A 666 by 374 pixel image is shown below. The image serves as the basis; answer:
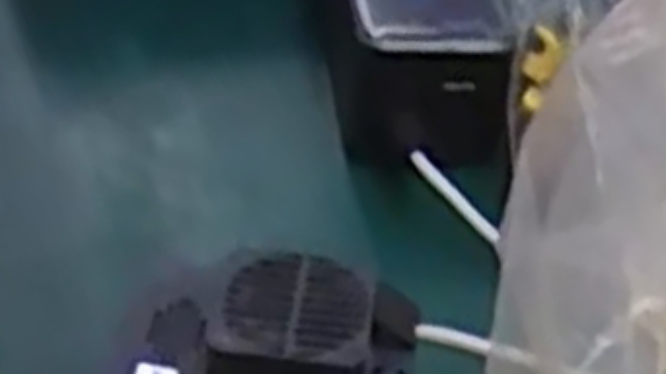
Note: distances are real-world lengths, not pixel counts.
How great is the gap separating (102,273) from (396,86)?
11.7 centimetres

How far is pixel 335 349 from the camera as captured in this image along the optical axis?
1.196ft

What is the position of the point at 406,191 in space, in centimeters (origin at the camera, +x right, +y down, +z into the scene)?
(2.4, 0.2, 48.6)

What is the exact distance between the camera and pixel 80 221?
0.461 meters

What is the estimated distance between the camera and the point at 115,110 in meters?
0.521

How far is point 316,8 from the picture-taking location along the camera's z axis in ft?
1.857

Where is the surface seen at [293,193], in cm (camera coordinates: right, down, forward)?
(-1.4, 0.2, 50.3)

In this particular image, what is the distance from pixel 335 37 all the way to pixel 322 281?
18.2 cm

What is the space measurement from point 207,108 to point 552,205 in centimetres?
19.7

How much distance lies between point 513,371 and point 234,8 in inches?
9.98

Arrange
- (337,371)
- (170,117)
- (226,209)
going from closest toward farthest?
(337,371)
(226,209)
(170,117)

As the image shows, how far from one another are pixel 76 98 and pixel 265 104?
67 mm

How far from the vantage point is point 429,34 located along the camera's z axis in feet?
1.582

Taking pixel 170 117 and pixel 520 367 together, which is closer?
pixel 520 367

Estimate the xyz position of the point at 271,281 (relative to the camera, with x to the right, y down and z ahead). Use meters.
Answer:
(-0.016, 0.025, 0.380)

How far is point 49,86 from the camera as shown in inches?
20.42

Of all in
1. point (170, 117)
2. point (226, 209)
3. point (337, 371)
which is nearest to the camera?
point (337, 371)

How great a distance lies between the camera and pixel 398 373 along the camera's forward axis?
0.378m

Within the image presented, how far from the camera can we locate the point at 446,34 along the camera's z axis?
48.3 centimetres

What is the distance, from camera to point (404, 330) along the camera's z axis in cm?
38.6

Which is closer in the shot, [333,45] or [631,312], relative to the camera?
[631,312]

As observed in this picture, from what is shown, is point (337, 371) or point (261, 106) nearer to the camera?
point (337, 371)
